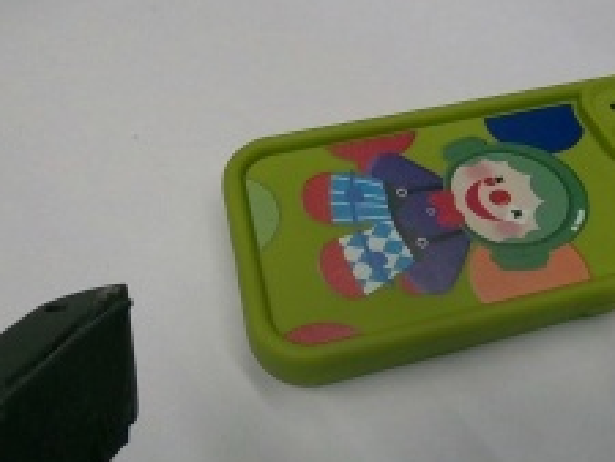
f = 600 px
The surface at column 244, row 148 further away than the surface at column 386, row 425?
Yep.
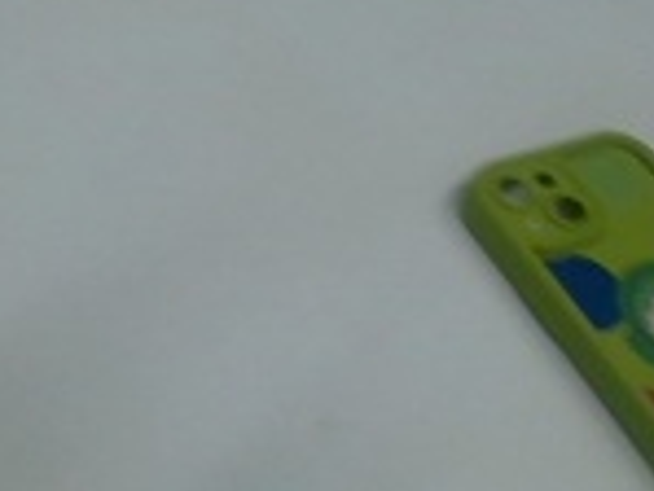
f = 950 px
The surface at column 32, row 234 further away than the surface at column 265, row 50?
Nope.
